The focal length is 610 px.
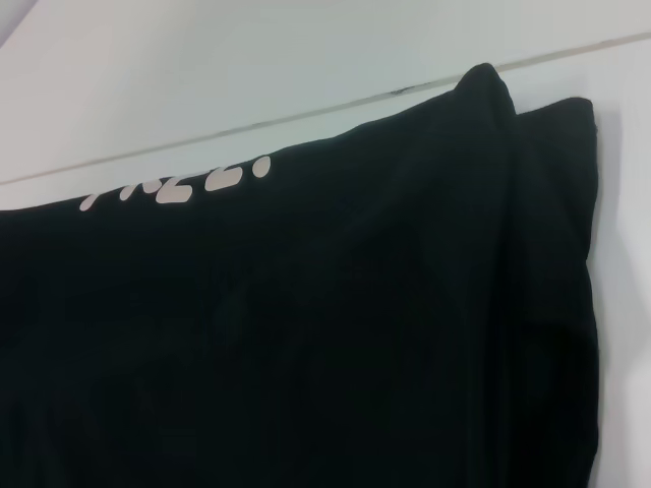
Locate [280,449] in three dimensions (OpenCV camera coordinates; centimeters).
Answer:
(-2.2, 8.8, 26.7)

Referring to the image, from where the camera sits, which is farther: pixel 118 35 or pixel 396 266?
pixel 118 35

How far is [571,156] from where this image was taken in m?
0.282

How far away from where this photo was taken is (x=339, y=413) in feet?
0.860

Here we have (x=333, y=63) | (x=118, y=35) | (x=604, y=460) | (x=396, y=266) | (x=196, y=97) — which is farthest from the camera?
(x=118, y=35)

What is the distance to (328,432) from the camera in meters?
0.259

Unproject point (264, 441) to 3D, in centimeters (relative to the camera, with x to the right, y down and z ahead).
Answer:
(-2.9, 8.6, 27.4)

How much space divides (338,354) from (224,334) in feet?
0.240

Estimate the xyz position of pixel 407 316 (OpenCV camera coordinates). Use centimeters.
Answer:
(3.4, 3.1, 27.5)

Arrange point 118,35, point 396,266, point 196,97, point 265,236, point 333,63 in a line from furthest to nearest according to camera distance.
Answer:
point 118,35 → point 196,97 → point 333,63 → point 265,236 → point 396,266

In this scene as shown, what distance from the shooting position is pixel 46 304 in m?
0.416

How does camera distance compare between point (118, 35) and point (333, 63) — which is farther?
point (118, 35)

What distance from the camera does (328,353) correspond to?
0.283 metres

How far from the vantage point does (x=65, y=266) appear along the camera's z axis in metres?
0.429

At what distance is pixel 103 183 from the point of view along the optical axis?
50.6cm

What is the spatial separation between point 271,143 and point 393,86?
91 mm

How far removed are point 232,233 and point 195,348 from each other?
0.071 metres

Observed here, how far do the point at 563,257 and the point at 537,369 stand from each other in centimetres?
4.9

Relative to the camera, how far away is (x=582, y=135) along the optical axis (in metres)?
0.287

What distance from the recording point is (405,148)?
0.330 metres

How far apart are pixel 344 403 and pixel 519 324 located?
0.080m

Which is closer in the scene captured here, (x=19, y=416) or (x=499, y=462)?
(x=499, y=462)

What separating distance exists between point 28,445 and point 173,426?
99 millimetres
